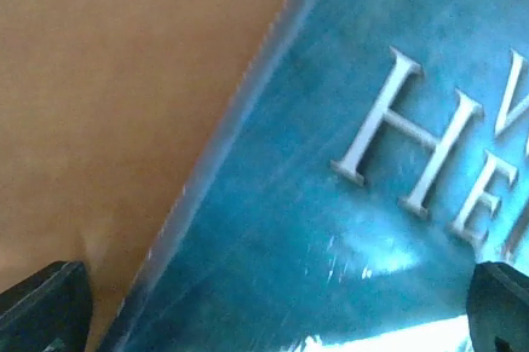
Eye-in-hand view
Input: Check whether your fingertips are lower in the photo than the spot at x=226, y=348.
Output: no
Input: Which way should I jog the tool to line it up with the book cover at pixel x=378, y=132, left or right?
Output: right
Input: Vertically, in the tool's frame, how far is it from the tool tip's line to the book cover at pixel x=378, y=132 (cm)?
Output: 3.1 cm up
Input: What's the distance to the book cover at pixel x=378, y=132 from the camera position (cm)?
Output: 9.0 cm
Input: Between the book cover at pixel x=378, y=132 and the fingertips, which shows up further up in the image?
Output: the book cover at pixel x=378, y=132
